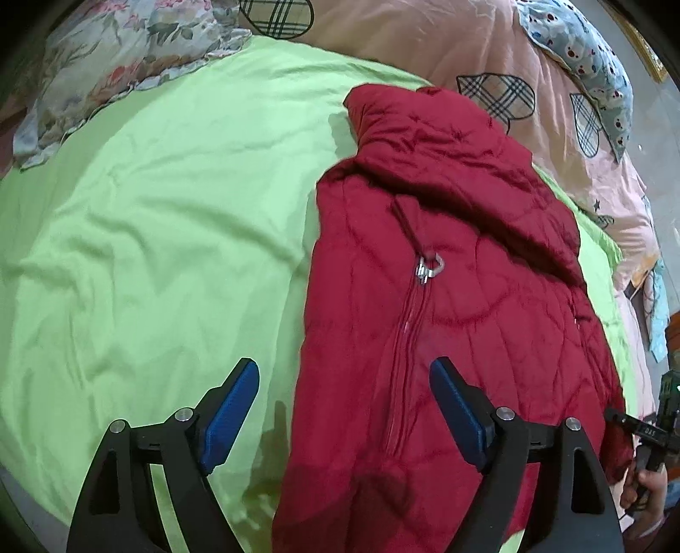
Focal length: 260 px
How far is the surface at (432, 163) from me, looking through this camera, in inches? No need to be exact. Tell me briefly.
=> Maybe 9 in.
How far is the surface at (282, 358) from me, looking through this camera, in inches? No need to be exact. Tell me briefly.
=> Maybe 6 in.
How far is the surface at (310, 450) from me, looking through this camera, in inches? No need to be exact. Tell me briefly.
=> Maybe 4 in.
How far is the surface at (233, 127) from me, looking through this camera, in inches? No need to be exact. Tell me briefly.
=> Maybe 9 in.
How far is the surface at (368, 69) from me, looking through this camera, in inches? No need to be exact. Tell me briefly.
=> Maybe 13 in.
How far is the surface at (459, 249) from me, looking through this camera, in inches? No need to be exact. Tell me briefly.
=> Maybe 9 in.
If I'm looking through this camera, how far away is the surface at (133, 184), in inches? No need to be exact. Answer in a sentence.
=> Its depth is about 7 in.
